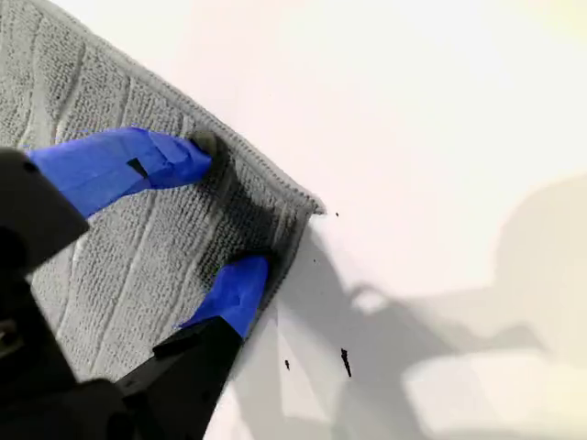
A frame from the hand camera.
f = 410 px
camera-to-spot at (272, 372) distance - 147 millimeters
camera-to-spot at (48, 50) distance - 156 millimeters
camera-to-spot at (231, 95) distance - 125 millimeters
